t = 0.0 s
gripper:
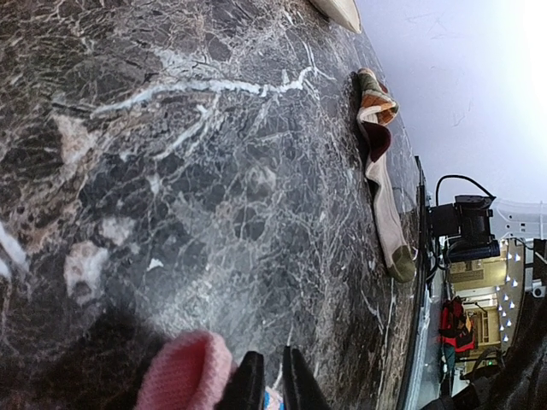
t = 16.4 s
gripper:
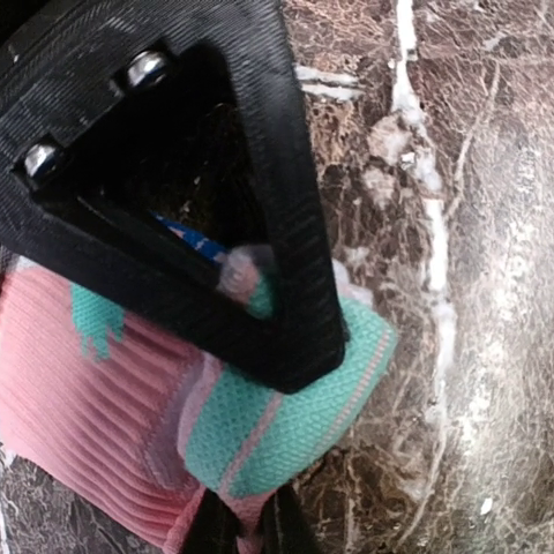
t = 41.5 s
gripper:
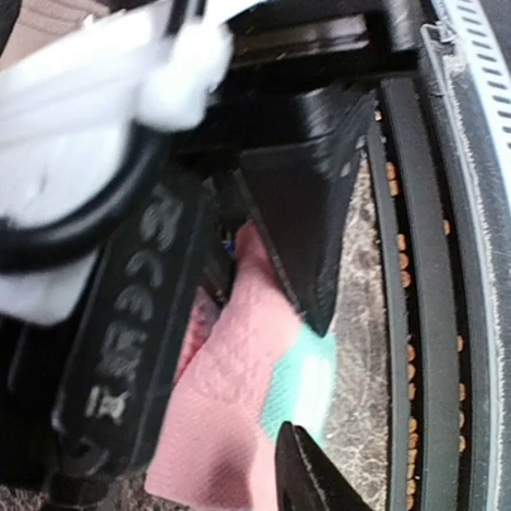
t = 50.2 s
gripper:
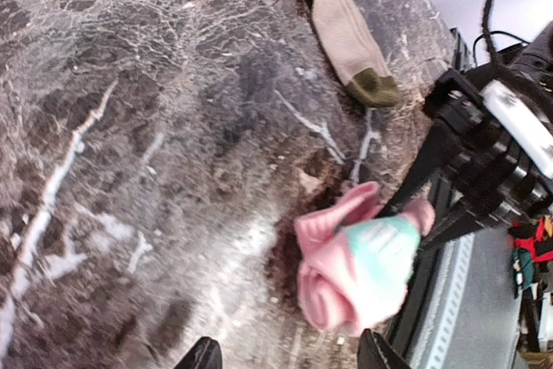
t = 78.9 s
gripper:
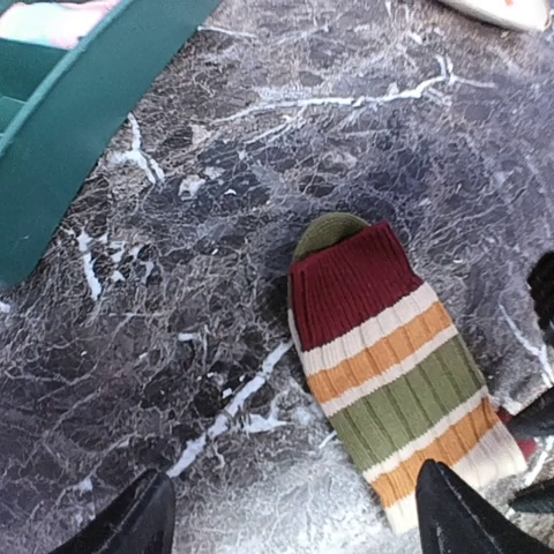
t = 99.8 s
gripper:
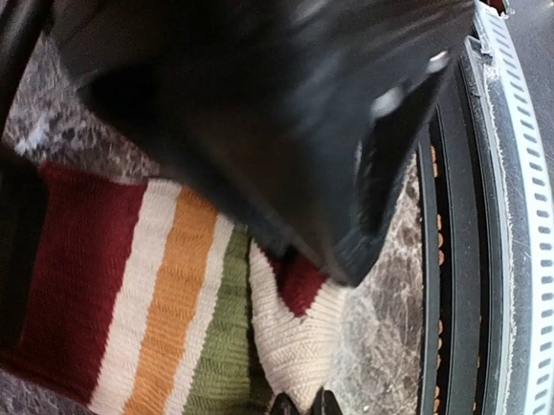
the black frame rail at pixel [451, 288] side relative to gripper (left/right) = right
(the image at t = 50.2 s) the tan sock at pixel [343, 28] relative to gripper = right 5.1 cm / up 10.8 cm / forward 21.8 cm
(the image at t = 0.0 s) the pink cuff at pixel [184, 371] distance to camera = 7.0 cm
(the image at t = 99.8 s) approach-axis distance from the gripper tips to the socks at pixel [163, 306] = 1.5 cm
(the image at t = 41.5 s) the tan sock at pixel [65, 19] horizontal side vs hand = left
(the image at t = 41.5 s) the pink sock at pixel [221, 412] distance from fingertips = 2.6 cm
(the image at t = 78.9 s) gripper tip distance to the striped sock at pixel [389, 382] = 10.2 cm
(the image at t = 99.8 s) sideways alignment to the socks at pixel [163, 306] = left 4.4 cm
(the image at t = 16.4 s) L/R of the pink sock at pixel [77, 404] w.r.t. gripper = left
